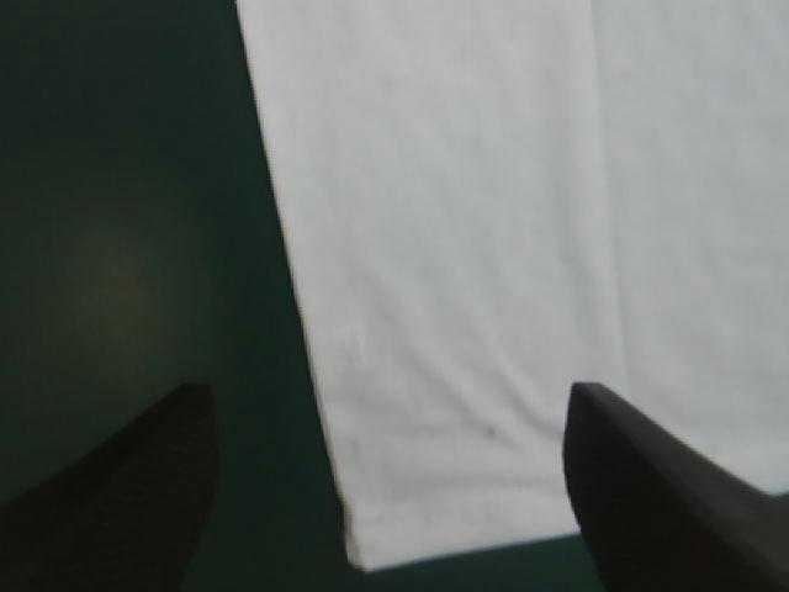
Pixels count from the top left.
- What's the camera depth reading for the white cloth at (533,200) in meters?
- 0.247 m.
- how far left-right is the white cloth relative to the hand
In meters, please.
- Right: 0.058 m.
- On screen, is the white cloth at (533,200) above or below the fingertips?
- Above.
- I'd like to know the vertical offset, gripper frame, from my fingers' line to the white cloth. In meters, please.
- Up: 0.009 m.
